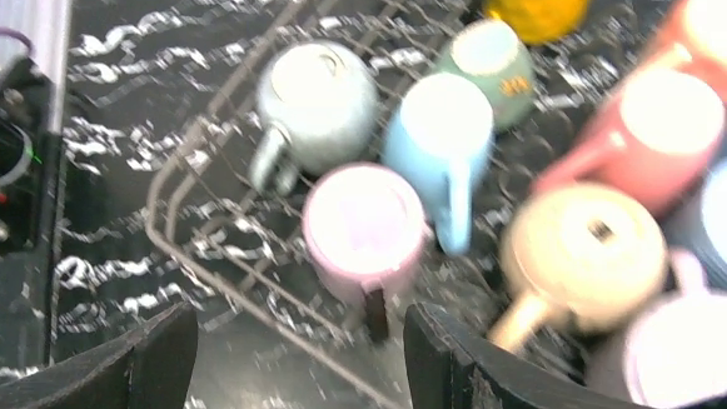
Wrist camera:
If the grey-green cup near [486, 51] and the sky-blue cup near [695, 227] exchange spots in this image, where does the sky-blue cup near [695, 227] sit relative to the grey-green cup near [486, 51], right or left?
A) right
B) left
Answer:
B) left
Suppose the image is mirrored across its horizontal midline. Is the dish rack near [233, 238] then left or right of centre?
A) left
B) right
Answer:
A) left
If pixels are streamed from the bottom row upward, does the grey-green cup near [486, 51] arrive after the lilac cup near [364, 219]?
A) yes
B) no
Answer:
A) yes
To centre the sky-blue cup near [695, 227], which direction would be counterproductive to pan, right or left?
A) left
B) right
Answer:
A) left
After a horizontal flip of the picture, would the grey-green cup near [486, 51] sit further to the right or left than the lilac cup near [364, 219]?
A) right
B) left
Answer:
B) left
